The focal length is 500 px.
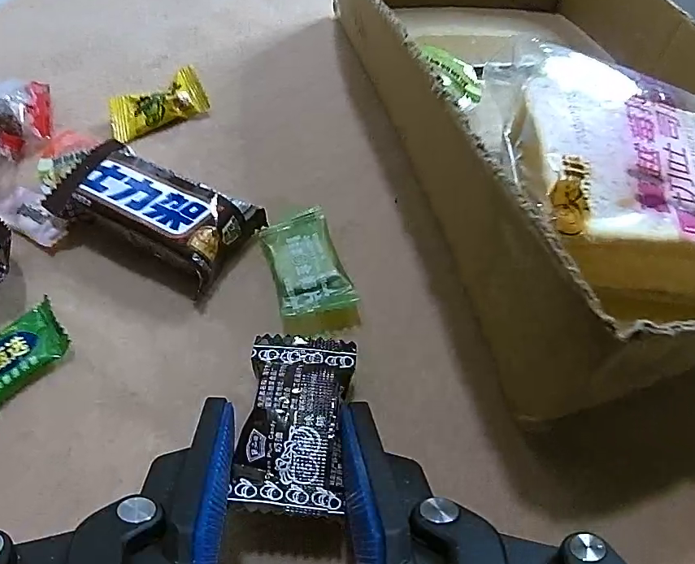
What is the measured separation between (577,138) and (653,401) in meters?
0.091

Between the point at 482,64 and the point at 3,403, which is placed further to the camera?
the point at 482,64

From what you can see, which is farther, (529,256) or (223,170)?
(223,170)

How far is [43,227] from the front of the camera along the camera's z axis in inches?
6.78

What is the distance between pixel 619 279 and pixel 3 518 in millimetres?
204

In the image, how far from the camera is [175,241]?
0.153 m

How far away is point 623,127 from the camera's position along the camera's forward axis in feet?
0.477

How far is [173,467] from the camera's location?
0.091 metres

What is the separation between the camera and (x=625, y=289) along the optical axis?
0.144 meters

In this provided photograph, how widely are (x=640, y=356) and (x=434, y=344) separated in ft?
0.236

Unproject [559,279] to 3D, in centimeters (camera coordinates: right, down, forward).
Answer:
(4.4, -0.1, 9.7)

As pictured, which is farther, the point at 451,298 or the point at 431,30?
the point at 431,30

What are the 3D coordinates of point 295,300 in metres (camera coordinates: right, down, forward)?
(-0.016, 0.006, 0.159)

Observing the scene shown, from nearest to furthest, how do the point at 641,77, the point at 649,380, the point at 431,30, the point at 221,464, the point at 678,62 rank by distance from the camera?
the point at 221,464 → the point at 649,380 → the point at 641,77 → the point at 678,62 → the point at 431,30

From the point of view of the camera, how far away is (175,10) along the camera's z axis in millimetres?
278

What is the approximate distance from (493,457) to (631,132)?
0.376 ft

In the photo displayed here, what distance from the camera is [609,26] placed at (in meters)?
0.244

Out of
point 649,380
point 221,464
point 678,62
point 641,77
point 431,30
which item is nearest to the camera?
point 221,464

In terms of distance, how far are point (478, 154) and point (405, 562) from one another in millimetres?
89

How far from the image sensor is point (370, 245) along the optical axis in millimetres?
176

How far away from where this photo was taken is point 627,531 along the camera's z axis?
0.121 m

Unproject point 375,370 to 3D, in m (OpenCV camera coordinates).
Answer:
(0.009, 0.026, 0.150)

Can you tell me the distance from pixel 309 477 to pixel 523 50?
169 mm
